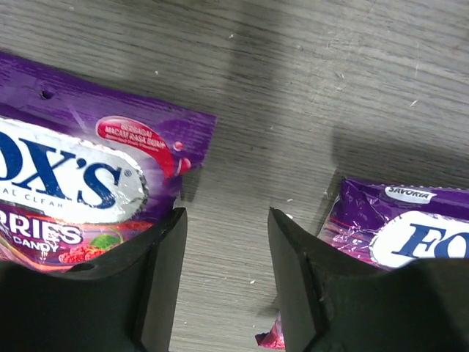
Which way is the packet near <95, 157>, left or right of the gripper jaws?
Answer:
left
